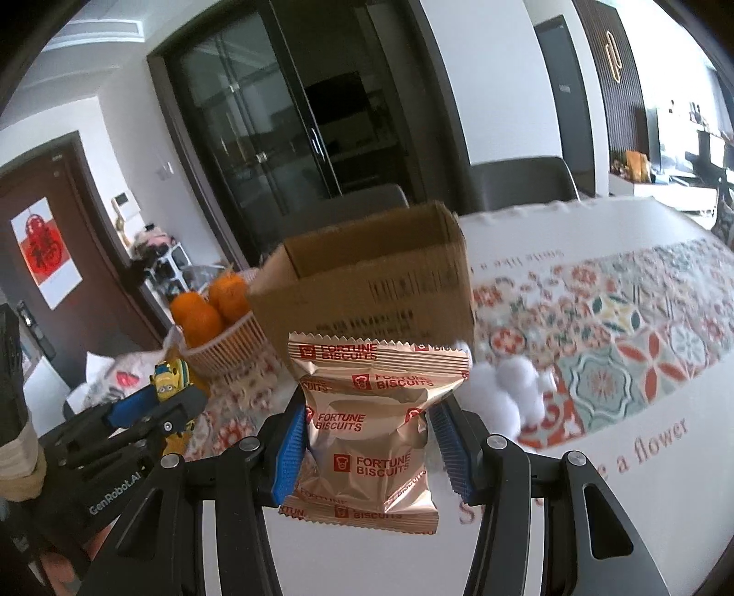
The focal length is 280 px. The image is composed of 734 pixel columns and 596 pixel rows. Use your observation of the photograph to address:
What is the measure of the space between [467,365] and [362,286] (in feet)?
0.553

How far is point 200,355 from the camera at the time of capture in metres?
0.393

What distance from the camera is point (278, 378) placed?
1.302 feet

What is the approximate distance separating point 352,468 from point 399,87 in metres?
1.748

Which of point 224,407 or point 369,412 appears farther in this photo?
point 224,407

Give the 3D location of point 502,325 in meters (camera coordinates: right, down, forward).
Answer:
(0.174, 0.013, 0.348)

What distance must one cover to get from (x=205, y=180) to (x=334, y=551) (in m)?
1.880

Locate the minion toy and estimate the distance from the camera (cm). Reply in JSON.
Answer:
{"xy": [170, 376], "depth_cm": 15.0}

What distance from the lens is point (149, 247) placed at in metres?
1.357

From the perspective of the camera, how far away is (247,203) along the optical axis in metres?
1.550

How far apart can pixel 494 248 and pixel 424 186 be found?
126.9 centimetres

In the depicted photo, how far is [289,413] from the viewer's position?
0.304 feet

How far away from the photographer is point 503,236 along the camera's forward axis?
530 millimetres

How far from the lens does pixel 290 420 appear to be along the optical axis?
0.089 m

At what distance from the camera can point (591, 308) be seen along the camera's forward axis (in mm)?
311

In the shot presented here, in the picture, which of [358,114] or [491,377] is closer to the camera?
[491,377]

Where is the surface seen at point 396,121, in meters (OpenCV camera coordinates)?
(0.143, -1.124, 1.350)
